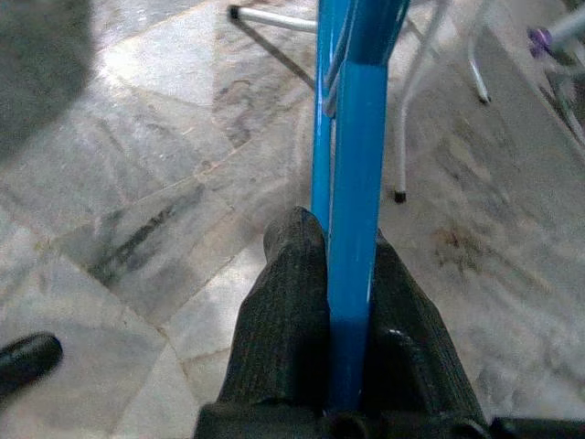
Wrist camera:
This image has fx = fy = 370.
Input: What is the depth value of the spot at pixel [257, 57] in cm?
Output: The camera depth at the spot at pixel [257, 57] is 82.2 cm.
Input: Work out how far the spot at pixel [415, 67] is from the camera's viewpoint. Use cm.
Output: The distance between the camera and the spot at pixel [415, 67] comes out to 73.7 cm.
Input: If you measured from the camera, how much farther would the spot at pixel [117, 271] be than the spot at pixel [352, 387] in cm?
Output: Behind the spot at pixel [352, 387], at a greater camera distance, sits the spot at pixel [117, 271], by 58.4 cm.
